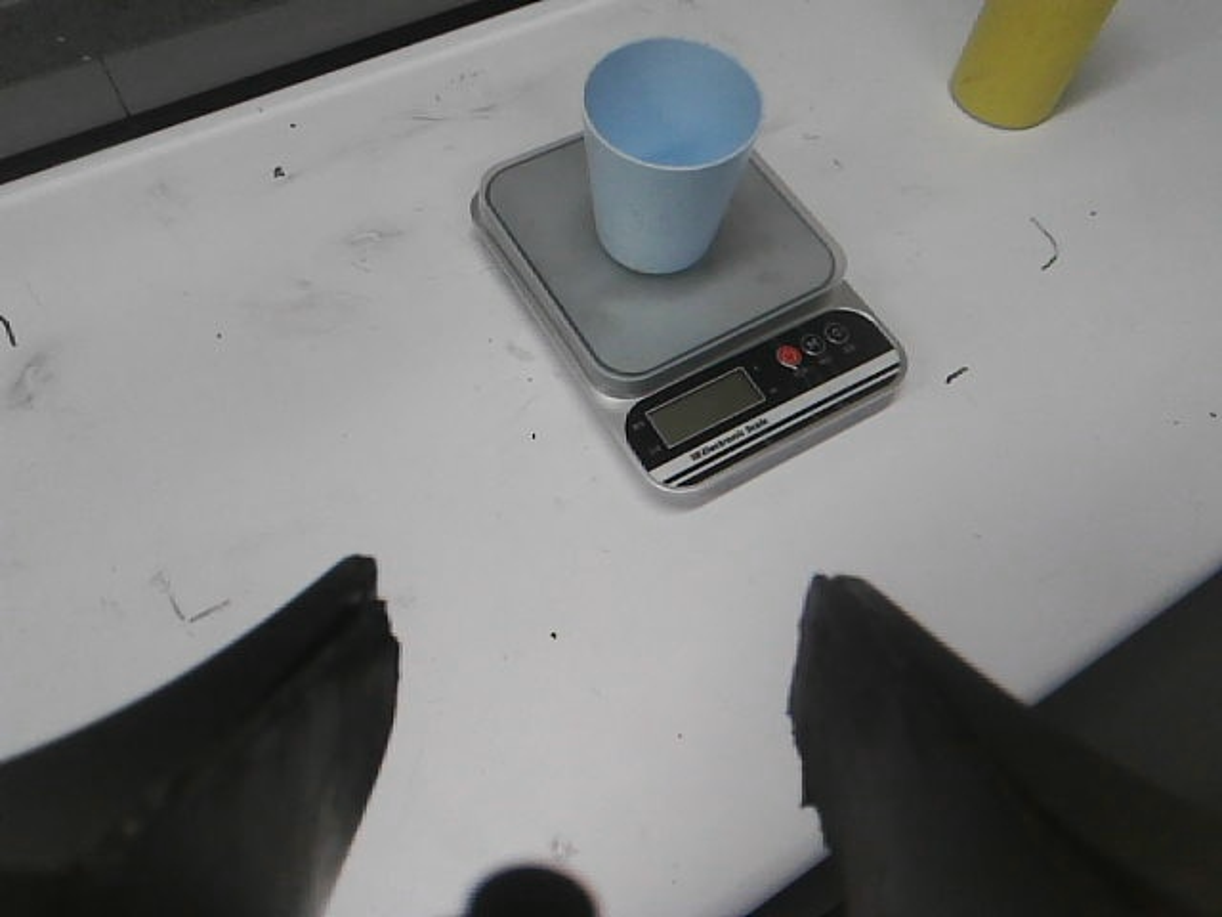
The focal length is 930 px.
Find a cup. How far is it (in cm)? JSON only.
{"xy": [673, 104], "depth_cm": 41.5}
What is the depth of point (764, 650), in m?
0.40
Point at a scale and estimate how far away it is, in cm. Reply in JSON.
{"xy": [718, 367], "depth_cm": 44.1}
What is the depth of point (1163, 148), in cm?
56.3
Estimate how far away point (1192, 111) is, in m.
0.58
